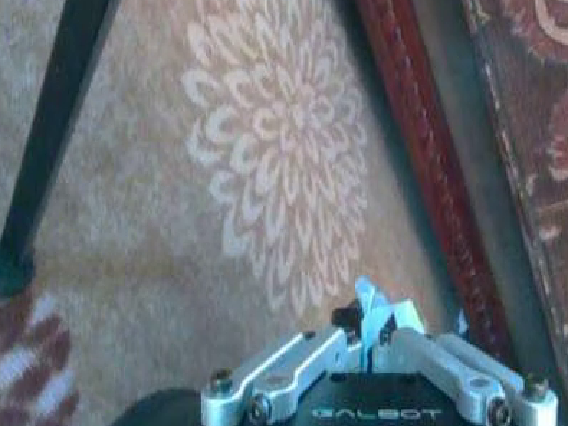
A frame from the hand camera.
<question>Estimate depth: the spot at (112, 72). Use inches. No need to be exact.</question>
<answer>19in</answer>
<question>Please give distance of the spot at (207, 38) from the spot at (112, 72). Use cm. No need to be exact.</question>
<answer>14cm</answer>
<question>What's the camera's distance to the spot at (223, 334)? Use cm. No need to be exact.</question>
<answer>56cm</answer>
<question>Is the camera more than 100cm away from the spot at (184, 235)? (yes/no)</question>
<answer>no</answer>
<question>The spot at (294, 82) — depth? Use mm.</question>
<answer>713mm</answer>
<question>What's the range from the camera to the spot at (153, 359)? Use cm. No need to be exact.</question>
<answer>48cm</answer>
